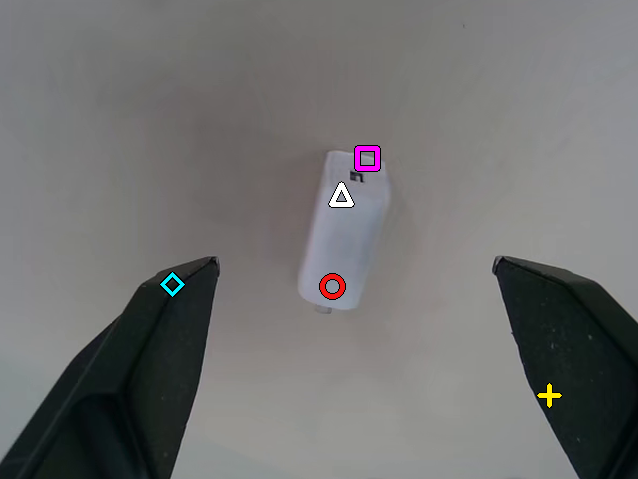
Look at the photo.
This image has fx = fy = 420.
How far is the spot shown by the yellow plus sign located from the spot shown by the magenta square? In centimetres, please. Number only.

9.6

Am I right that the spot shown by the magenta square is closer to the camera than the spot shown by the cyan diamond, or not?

no

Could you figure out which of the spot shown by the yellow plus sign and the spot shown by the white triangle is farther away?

spot shown by the white triangle

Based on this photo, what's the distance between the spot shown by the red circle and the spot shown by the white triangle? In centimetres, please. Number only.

3.6

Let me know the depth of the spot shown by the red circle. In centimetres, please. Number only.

15.2

